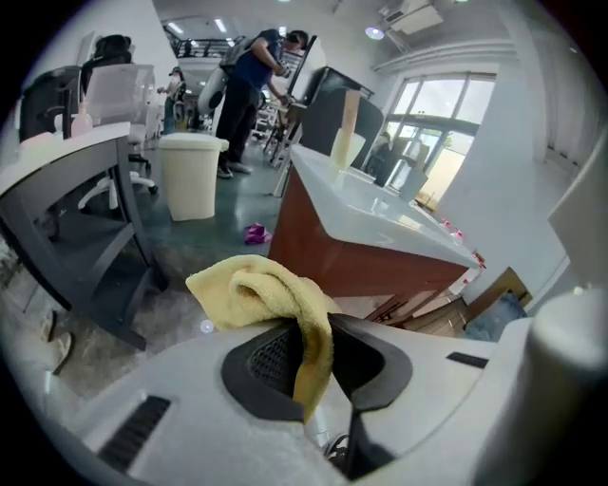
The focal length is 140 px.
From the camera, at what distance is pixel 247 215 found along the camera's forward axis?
0.849 meters

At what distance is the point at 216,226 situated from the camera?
68.3 centimetres

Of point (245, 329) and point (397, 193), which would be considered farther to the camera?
point (397, 193)

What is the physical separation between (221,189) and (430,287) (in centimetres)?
134.0

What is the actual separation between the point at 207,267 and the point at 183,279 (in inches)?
8.00

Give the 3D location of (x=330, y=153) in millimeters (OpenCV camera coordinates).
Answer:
(113, -477, 686)

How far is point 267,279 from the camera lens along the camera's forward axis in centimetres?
8.7

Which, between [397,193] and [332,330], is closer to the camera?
[332,330]

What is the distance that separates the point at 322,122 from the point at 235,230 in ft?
2.303

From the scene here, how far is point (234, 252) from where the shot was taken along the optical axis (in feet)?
2.022

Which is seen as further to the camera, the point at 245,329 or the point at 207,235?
the point at 207,235

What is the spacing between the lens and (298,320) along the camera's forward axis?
3.24 inches

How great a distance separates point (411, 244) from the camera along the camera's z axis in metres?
0.136

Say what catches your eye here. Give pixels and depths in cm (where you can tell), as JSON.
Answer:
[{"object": "grey desk", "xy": [81, 185]}, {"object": "cup", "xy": [348, 141], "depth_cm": 32.7}, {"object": "person", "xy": [248, 85]}, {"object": "white bin", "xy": [190, 175], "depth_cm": 49.8}, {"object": "cloth", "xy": [261, 293], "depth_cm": 8.1}]

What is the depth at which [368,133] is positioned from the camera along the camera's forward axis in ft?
2.024

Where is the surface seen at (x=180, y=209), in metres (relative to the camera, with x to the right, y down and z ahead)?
(-0.640, -0.168, 0.565)

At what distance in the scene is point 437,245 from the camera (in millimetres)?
151

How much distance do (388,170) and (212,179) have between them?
2.471 feet
